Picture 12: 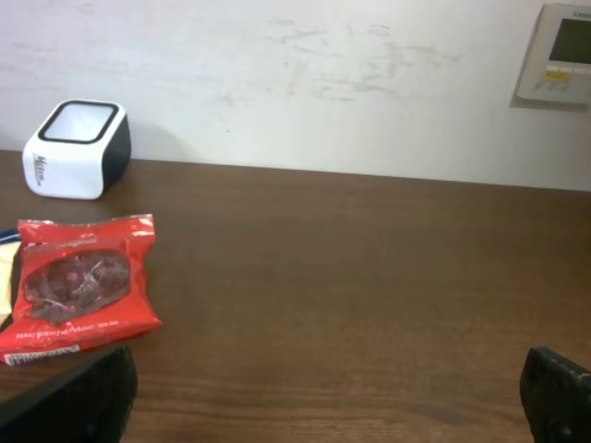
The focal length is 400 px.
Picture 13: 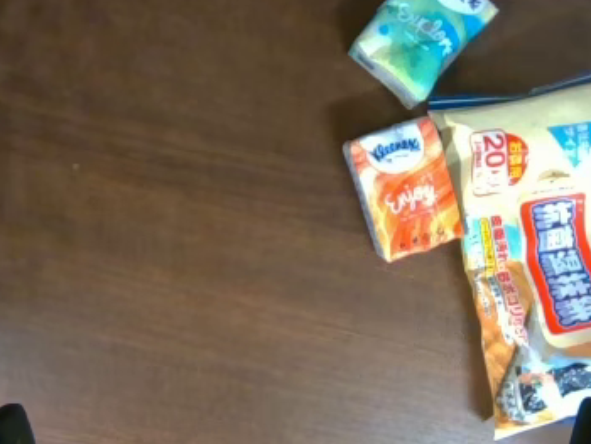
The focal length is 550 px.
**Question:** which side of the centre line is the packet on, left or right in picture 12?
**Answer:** left

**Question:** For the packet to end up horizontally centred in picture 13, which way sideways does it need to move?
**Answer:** left

